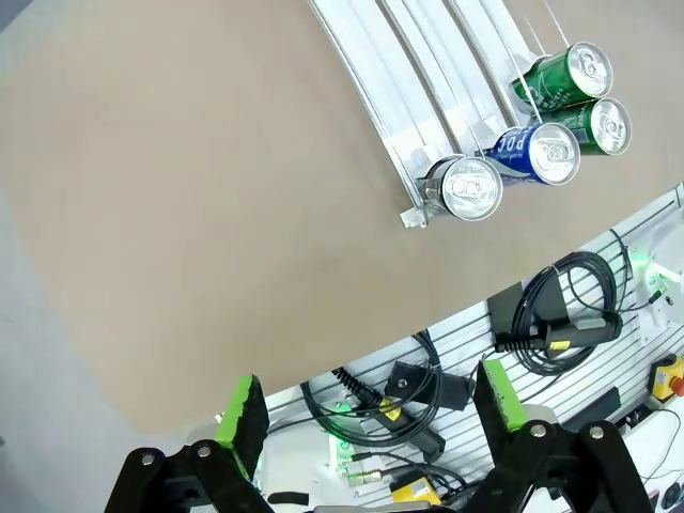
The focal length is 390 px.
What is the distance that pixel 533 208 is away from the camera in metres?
0.426

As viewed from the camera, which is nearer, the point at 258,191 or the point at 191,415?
the point at 258,191

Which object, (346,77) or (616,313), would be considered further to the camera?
(616,313)

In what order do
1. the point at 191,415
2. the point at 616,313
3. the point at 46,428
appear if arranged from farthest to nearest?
1. the point at 46,428
2. the point at 616,313
3. the point at 191,415

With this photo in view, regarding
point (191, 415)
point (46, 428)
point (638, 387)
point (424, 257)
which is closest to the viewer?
point (424, 257)

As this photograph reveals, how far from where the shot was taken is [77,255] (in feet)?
1.410

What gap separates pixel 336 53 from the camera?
383 mm

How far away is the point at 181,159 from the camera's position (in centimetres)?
40.7

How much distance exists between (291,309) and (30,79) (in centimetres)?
49.9

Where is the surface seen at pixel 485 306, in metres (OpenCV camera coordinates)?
(0.237, 0.075, 0.606)

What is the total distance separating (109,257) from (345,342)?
31.8 cm

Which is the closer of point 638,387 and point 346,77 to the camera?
point 346,77

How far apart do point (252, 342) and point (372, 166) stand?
252 mm

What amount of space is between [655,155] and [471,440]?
593mm

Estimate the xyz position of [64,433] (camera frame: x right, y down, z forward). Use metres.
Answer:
(-1.264, 0.787, 1.315)

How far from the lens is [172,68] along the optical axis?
0.382m

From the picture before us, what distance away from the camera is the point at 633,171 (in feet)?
1.362

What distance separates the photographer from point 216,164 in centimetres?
40.9

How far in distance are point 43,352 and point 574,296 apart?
1.738 m

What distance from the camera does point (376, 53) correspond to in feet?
1.244

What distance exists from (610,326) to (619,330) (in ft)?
0.063

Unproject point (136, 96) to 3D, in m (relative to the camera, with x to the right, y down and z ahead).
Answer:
(-0.245, -0.196, 0.388)

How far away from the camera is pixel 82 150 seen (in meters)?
0.399
